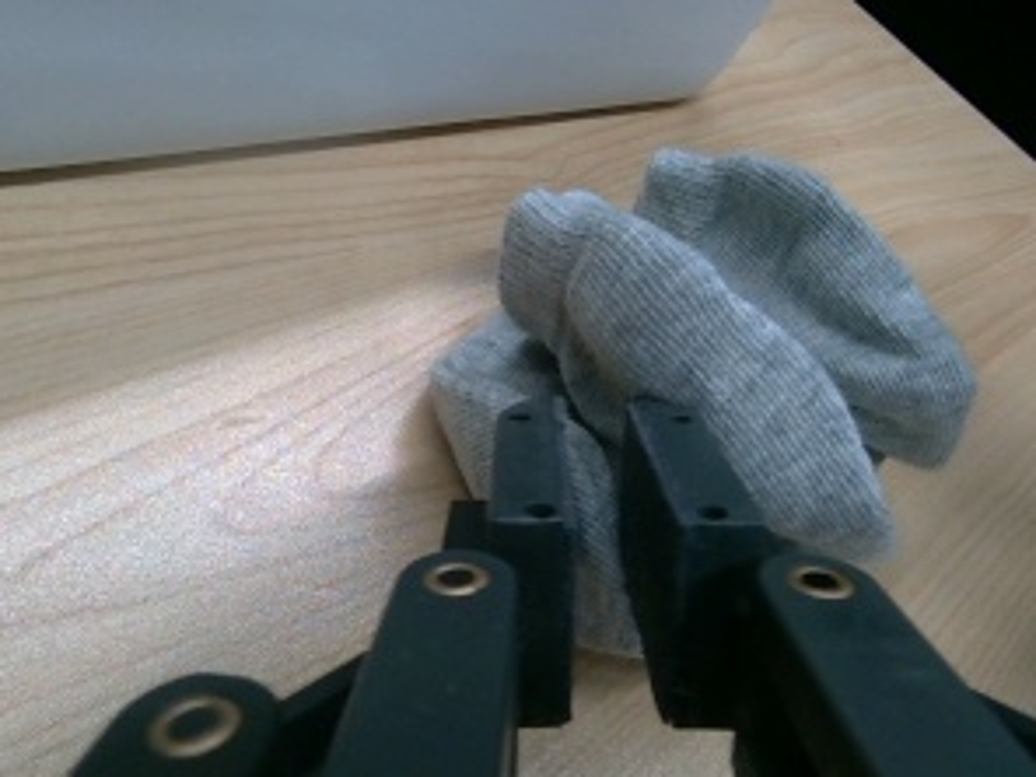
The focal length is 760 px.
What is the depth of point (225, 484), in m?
0.11
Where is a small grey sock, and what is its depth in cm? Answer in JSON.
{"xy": [617, 295], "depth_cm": 10.2}
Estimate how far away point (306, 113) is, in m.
0.15
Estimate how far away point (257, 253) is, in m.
0.14
